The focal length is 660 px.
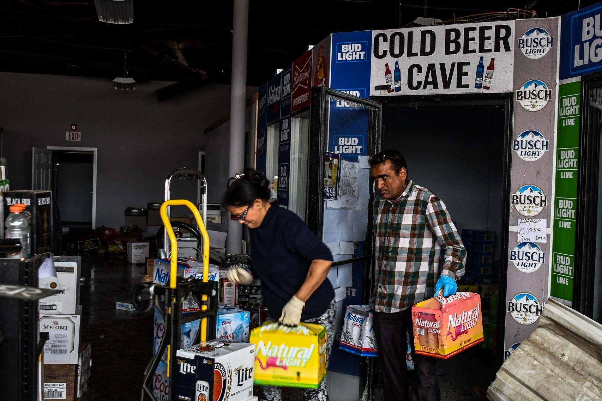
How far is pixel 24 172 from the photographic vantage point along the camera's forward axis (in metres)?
16.3

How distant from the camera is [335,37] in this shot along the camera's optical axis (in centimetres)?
524

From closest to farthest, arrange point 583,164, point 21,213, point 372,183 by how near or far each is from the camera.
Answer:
1. point 21,213
2. point 583,164
3. point 372,183

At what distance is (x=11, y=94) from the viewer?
52.8 ft

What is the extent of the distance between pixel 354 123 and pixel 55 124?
1298 centimetres

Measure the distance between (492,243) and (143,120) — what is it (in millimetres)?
11321

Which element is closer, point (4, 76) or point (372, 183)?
point (372, 183)

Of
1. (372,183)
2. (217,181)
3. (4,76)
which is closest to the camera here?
(372,183)

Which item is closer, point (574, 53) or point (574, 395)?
point (574, 395)

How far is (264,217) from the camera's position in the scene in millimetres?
3591

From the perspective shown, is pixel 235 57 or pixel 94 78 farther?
pixel 94 78

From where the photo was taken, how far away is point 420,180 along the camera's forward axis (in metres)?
8.11

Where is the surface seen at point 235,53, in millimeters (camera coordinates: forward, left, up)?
(9349, 904, 2047)

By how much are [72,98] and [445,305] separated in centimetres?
1442

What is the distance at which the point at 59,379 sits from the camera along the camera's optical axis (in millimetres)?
4935

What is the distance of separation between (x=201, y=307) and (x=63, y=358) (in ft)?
6.13

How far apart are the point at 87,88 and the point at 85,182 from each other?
2.75 m

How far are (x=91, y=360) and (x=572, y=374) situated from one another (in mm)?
4605

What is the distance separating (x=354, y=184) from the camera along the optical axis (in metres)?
4.96

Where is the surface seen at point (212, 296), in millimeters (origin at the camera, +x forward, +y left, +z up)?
(3494, 455, -496)

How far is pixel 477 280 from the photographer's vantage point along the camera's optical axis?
23.0 feet

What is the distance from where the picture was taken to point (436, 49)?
4673 millimetres

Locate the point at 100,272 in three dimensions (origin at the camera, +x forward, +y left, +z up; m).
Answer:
(12.48, 3.64, -1.32)
